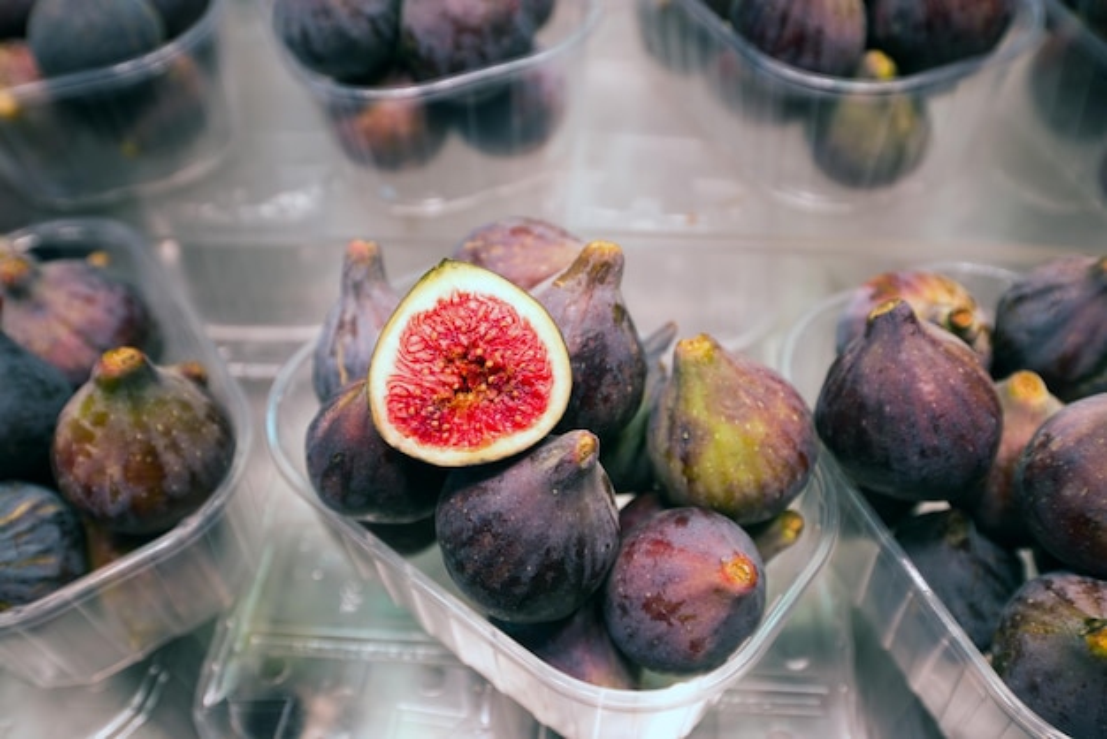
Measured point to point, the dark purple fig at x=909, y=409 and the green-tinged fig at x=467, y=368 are 10.8 cm apart.
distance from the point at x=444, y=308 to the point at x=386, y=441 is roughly 3.5 cm
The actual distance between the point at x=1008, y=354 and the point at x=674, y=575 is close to 12.5 cm.
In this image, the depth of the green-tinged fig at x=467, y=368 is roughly 36.4 cm.
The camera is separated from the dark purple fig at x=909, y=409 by 36.9 cm.
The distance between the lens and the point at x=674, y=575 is 34.9 cm.
